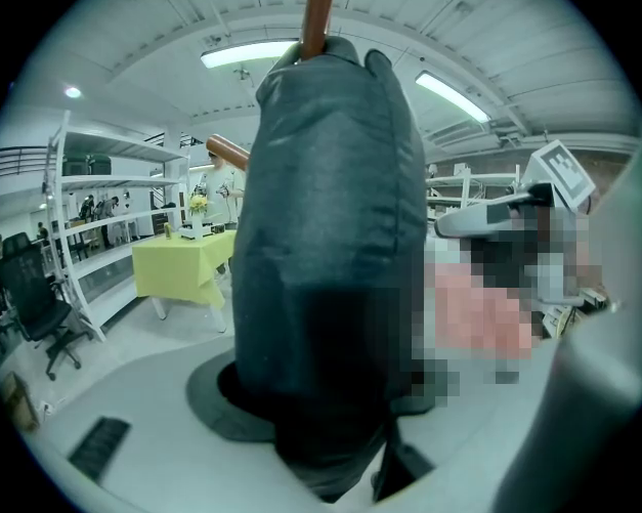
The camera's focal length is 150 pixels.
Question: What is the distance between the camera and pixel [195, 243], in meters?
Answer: It's roughly 0.872 m from the lens.

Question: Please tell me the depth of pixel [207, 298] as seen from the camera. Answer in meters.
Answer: Roughly 0.870 m.

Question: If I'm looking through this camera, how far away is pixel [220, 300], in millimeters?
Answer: Close to 967 mm.

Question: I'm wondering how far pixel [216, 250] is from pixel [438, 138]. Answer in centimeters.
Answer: About 393.7 cm, straight-line.

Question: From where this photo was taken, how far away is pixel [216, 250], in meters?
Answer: It's about 0.986 m away.

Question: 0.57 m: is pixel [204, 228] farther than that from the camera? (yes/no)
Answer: yes

